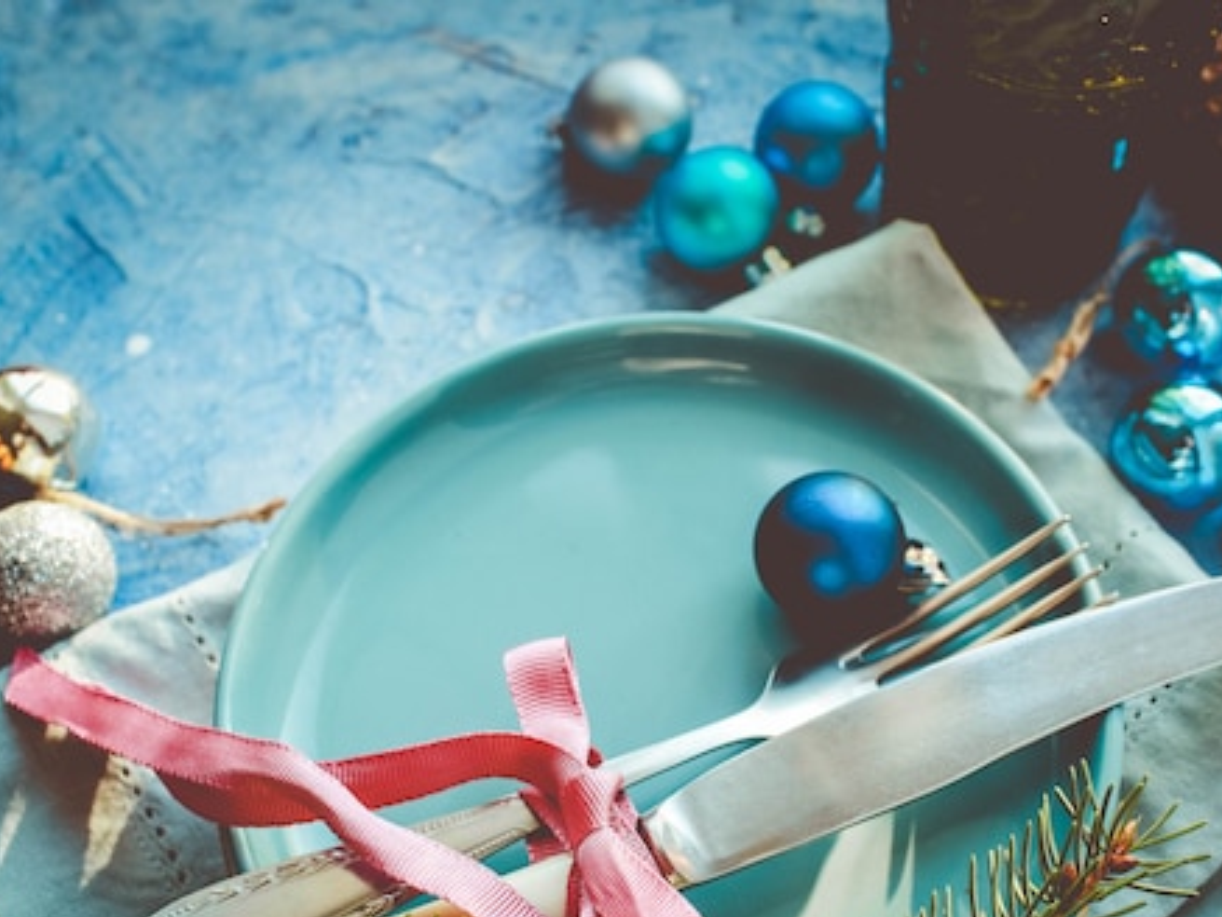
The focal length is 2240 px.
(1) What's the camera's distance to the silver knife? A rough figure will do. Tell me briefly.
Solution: I'd estimate 16 inches.
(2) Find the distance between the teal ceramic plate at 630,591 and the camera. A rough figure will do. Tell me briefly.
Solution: The camera is 18 inches from the teal ceramic plate at 630,591.
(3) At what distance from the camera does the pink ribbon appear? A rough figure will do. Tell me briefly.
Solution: 16 inches or so.
